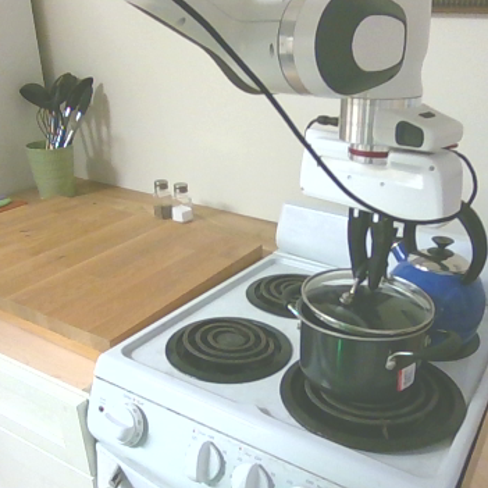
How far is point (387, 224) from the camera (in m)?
0.62
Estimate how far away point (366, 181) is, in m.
0.61
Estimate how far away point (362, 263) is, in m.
0.66
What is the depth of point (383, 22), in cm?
47.3
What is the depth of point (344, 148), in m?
0.62
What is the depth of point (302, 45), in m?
0.47
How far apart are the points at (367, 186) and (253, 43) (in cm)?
19.5
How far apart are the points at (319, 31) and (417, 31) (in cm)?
12.5
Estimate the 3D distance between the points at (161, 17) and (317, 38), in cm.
13.7
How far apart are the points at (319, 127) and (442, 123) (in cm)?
16.1
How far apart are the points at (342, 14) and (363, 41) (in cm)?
2.9
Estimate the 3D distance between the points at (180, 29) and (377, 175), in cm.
25.1
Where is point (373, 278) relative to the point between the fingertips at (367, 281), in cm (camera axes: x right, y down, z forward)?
0.4, -0.3, -1.5
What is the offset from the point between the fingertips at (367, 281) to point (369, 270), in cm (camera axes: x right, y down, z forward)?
-0.3, -1.2, -2.1
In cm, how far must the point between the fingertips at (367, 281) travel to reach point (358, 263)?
2.8
